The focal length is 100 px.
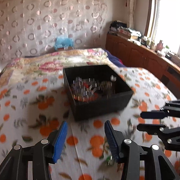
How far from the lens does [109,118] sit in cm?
20.0

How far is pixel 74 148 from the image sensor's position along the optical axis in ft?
0.475

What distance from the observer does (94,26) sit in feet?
5.735

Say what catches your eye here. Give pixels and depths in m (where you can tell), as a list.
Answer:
- floral quilt (61,61): 1.067 m
- cloth (26,120): 0.169 m
- black open box (99,92)
- wooden cabinet (141,54): 1.314 m

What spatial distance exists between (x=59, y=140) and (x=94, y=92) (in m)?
0.162

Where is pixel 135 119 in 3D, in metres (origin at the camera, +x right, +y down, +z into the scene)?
(0.109, 0.068, 0.204)

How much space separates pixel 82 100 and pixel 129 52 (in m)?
1.679

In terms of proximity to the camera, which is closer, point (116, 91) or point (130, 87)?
point (116, 91)

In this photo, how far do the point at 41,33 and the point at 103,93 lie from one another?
189.5cm

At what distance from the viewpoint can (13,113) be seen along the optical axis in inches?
6.86

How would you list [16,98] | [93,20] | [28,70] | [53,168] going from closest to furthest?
[53,168], [16,98], [28,70], [93,20]

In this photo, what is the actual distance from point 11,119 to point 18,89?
107mm

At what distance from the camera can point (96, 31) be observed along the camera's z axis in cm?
182.4

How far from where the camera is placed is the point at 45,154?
5.6cm

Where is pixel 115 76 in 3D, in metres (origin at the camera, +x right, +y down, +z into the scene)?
(0.066, -0.034, 0.241)

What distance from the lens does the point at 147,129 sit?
0.135 m

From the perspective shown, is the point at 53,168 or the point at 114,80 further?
the point at 114,80

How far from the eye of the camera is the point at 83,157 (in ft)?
0.439
